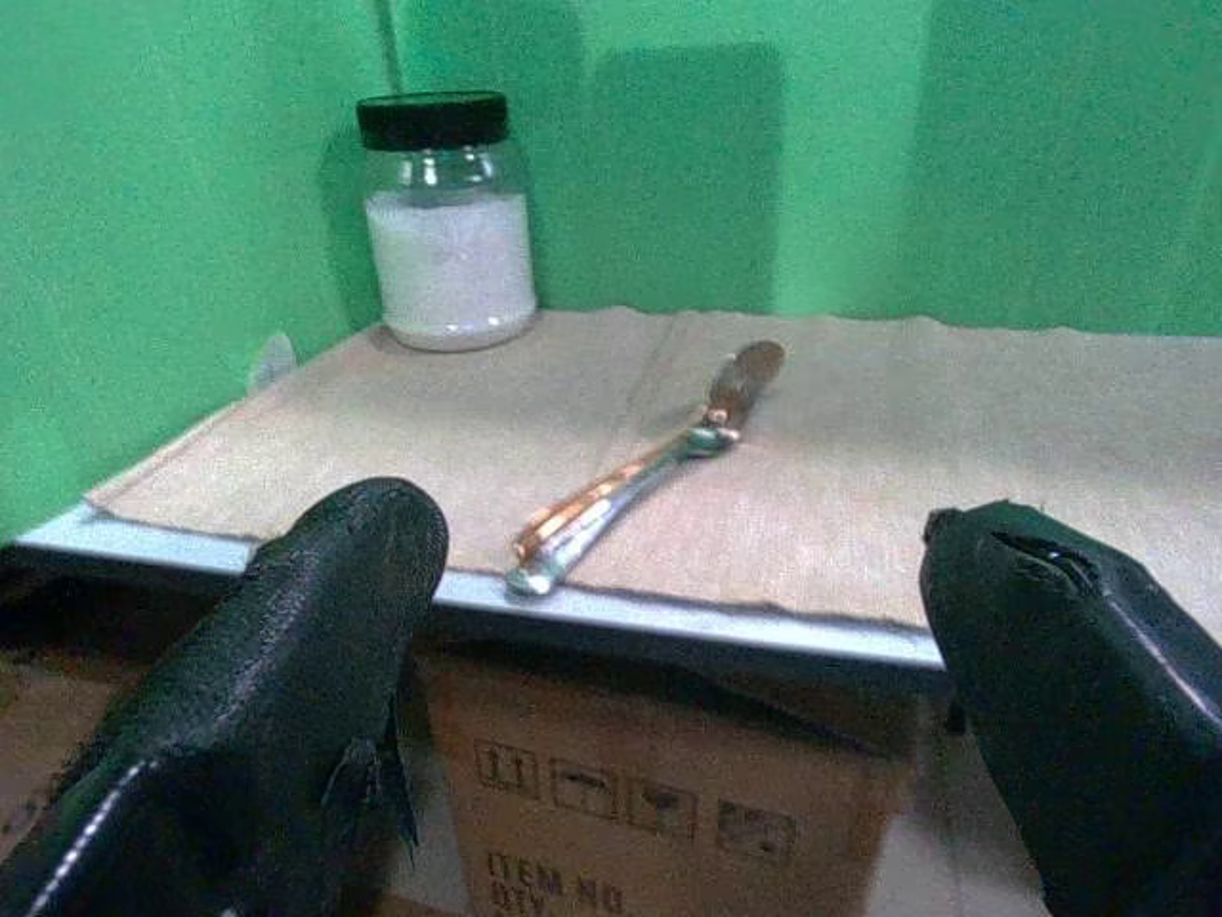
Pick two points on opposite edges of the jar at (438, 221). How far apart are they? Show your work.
Physical span ≈ 10.3 cm
Endpoints: (369, 229), (525, 213)
Apparent span = √((525 − 369)² + (229 − 213)²) = 157 px
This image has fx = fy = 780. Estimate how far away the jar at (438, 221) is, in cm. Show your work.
Depth = focal length × physical span / apparent span = 780 × 10.3 / 157 = 51.2 cm
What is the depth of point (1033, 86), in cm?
45.4
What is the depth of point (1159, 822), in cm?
6.1
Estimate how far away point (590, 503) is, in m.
0.34
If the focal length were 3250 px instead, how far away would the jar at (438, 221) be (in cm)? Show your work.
Depth = focal length × physical span / apparent span = 3250 × 10.3 / 157 = 213.2 cm
